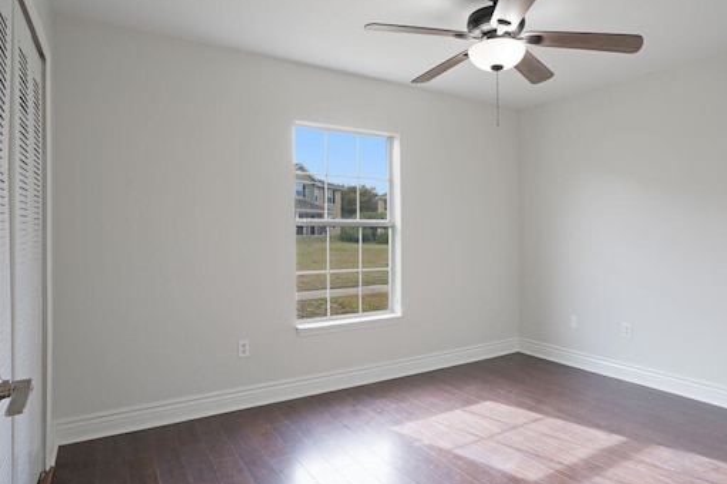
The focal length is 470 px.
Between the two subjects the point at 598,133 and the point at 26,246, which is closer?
the point at 26,246

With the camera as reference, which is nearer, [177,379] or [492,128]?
[177,379]

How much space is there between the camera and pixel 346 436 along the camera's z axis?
9.74ft

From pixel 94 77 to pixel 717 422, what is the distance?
4.56 m

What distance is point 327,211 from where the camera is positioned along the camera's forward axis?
155 inches

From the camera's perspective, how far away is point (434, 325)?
4364 millimetres

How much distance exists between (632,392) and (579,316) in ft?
2.78

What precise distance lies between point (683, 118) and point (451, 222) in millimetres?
2064

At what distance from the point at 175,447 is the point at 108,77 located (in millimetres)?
2283

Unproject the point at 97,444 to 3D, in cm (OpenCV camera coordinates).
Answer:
(-155, 118, 294)

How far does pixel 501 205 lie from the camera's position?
4.80m

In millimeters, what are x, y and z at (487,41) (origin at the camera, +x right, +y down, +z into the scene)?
(615, -991, 2265)

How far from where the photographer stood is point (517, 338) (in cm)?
491

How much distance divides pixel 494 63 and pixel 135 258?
98.0 inches

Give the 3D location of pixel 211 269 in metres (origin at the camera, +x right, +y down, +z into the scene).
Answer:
(-1.05, 0.19, 3.37)

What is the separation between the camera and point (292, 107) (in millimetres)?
3646

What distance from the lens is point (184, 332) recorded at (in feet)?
10.8

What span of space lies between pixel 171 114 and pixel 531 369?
361 cm

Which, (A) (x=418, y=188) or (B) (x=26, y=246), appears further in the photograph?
(A) (x=418, y=188)

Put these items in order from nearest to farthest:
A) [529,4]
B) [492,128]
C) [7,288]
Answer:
[7,288]
[529,4]
[492,128]

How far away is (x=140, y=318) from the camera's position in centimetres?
317

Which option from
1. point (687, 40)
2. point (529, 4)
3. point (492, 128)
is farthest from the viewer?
point (492, 128)

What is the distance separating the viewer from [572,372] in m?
4.15
